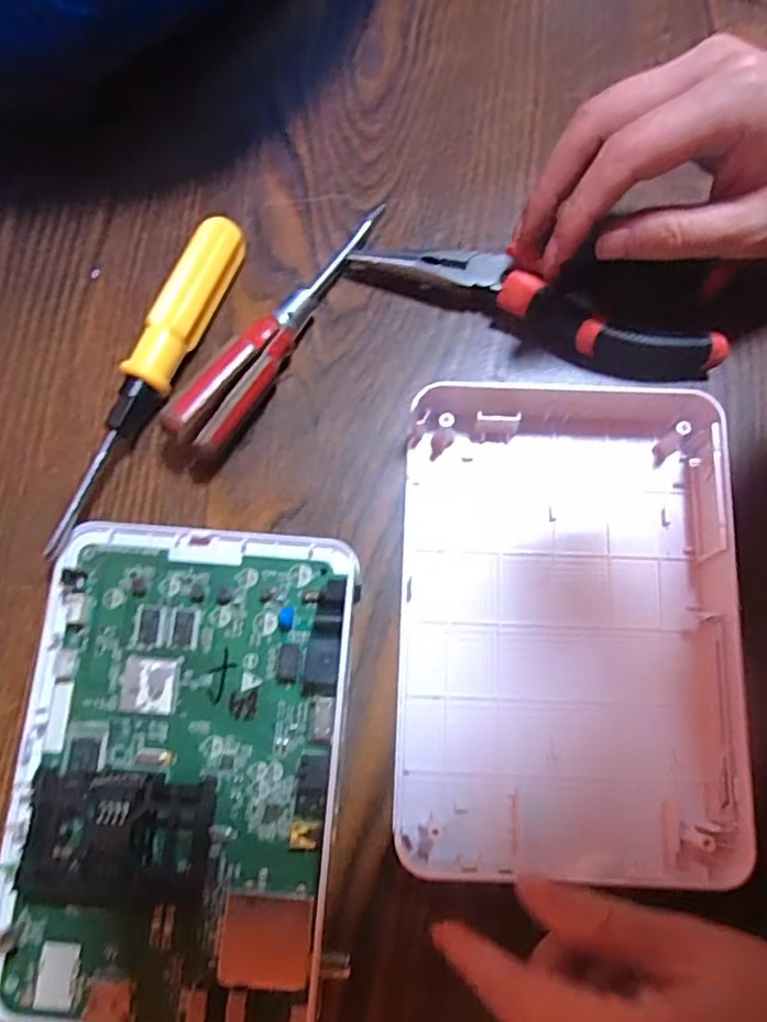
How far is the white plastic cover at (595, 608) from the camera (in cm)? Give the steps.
Edges: (572, 386), (572, 882)
Real span across the line of sight ~ 18.7 cm
Span in pixels = 882 - 386 = 496 px
Focal length ~ 650 px
Distance from the camera = focal length * real span / span in pixels = 650 * 18.7 / 496 = 24.5 cm
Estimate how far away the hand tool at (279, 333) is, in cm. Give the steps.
Edges: (385, 208), (165, 434)
Real span across the line of sight ~ 13.2 cm
Span in pixels = sqrt((385 - 165)**2 + (434 - 208)**2) = 315 px
Distance from the camera = focal length * real span / span in pixels = 650 * 13.2 / 315 = 27.2 cm
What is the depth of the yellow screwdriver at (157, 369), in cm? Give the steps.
Edges: (234, 220), (45, 560)
Real span across the line of sight ~ 15.9 cm
Span in pixels = sqrt((234 - 45)**2 + (560 - 220)**2) = 389 px
Distance from the camera = focal length * real span / span in pixels = 650 * 15.9 / 389 = 26.6 cm
